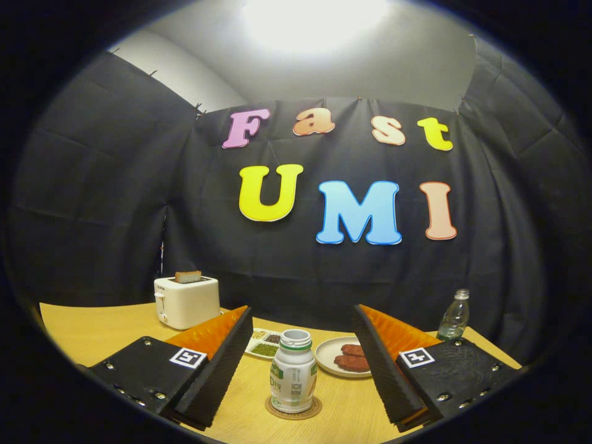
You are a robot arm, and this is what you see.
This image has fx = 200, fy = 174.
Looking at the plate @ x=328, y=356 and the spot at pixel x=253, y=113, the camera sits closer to the plate @ x=328, y=356.
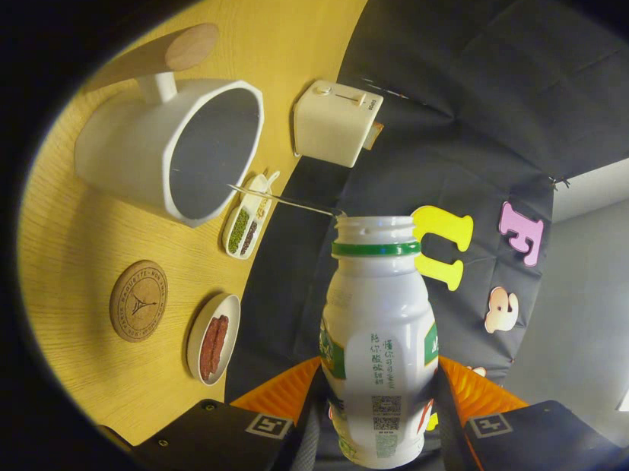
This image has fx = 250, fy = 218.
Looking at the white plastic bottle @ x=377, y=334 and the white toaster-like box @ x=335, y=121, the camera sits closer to the white plastic bottle.
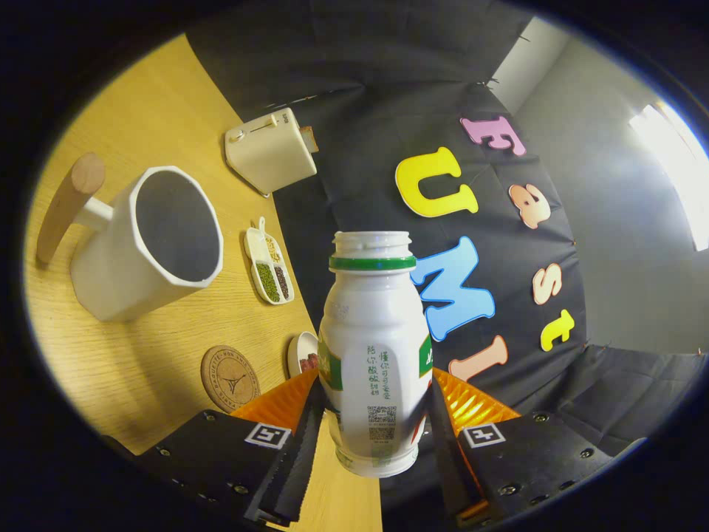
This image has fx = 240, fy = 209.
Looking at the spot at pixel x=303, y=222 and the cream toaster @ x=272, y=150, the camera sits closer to the cream toaster @ x=272, y=150.
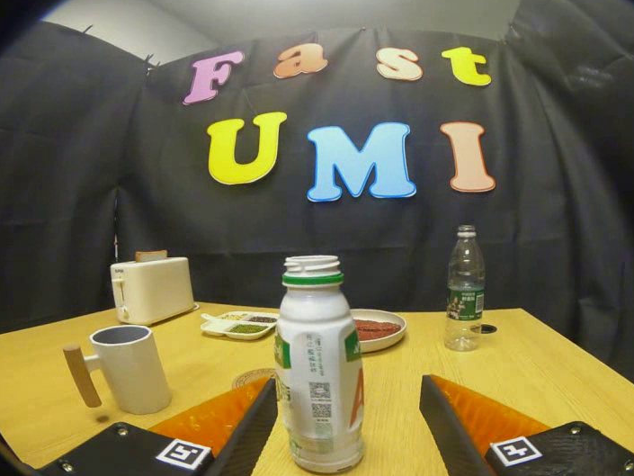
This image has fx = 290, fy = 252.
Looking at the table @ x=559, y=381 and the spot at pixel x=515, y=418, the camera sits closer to the spot at pixel x=515, y=418.
